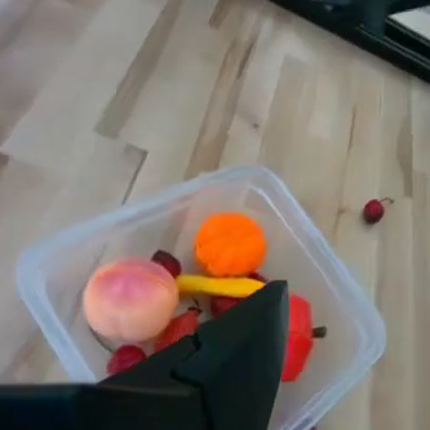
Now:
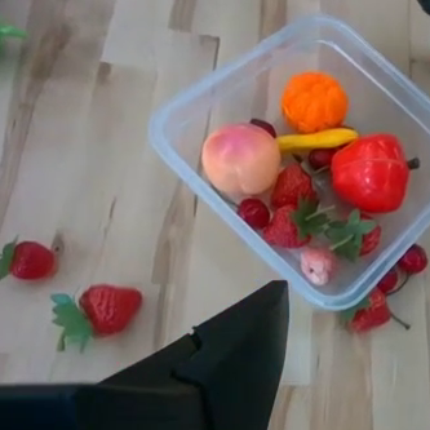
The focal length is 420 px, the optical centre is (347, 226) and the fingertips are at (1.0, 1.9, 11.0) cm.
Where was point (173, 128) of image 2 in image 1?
[53, 263]
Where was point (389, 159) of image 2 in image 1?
[295, 325]
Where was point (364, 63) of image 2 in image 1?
[291, 221]
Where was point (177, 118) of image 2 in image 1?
[61, 254]
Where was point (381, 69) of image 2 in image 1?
[306, 232]
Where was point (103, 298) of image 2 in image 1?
out of view
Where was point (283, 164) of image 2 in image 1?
[179, 309]
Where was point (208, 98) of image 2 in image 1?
[106, 234]
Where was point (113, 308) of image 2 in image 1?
out of view
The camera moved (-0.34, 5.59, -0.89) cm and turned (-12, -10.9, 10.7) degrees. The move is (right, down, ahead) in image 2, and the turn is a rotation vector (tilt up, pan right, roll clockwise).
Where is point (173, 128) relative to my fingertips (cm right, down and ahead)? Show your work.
Match in image 1: (53, 263)
Lens distortion: small
Without the rotation = (53, 263) rotated by (12, 10.9, -10.7) degrees = (163, 217)
Shift in y = 217 - 128 = 89 px
Pixels from centre = 217 - 226 = -9 px
Depth = (focal length · move down - pixels from centre · move ahead) / shift = (420 · 5.59 - (-9) · (-0.89)) / 89 = (2347.8 - 8.01) / 89 = 2339.79 / 89 = 26.3 cm
Right of the camera = (x - centre x) · depth / focal length = (173 - 347) · 26.3 / 420 = -10.9 cm
Down from the camera = (y - centre y) · depth / focal length = (128 - 226) · 26.3 / 420 = -6.1 cm
From the fingertips = (right, down, depth) - fingertips = (-10.9, -6.1, 26.3) - (1.0, 1.9, 11.0) = (-11.9, -8.0, 15.3) cm
If I closed now, would that point be between the fingertips? no
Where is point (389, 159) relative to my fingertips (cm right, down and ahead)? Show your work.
Match in image 1: (295, 325)
Lens distortion: small
Without the rotation = (295, 325) rotated by (12, 10.9, -10.7) degrees = (386, 236)
Shift in y = 236 - 159 = 77 px
Pixels from centre = 236 - 226 = 10 px
Depth = (focal length · move down - pixels from centre · move ahead) / shift = (420 · 5.59 - 10 · (-0.89)) / 77 = (2347.8 - (-8.9)) / 77 = 2356.7 / 77 = 30.6 cm
Right of the camera = (x - centre x) · depth / focal length = (389 - 347) · 30.6 / 420 = 3.1 cm
Down from the camera = (y - centre y) · depth / focal length = (159 - 226) · 30.6 / 420 = -4.9 cm
From the fingertips = (right, down, depth) - fingertips = (3.1, -4.9, 30.6) - (1.0, 1.9, 11.0) = (2.1, -6.8, 19.6) cm
If I closed now, would that point be between the fingertips? no
